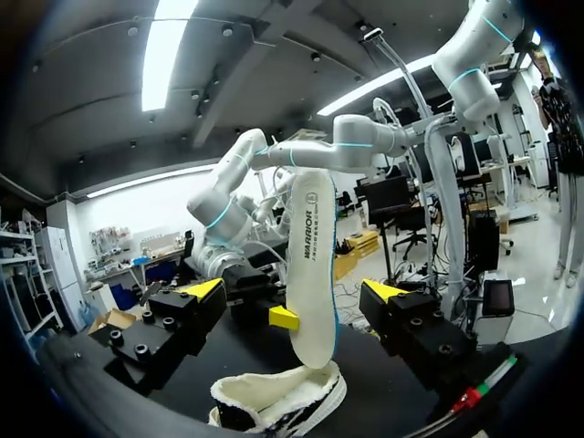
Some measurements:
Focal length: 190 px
Q: Find the depth of pixel column 192, row 225. Answer in a sentence.
A: I'd say 4.16 meters.
Q: How do pixel column 206, row 161 and pixel column 378, row 348 compare, which is closer to the camera? Answer in a sentence.
A: The closer one is pixel column 378, row 348.
Q: distance from camera to pixel column 239, row 99? Tell me briefly.
A: Somewhere near 3.33 meters.
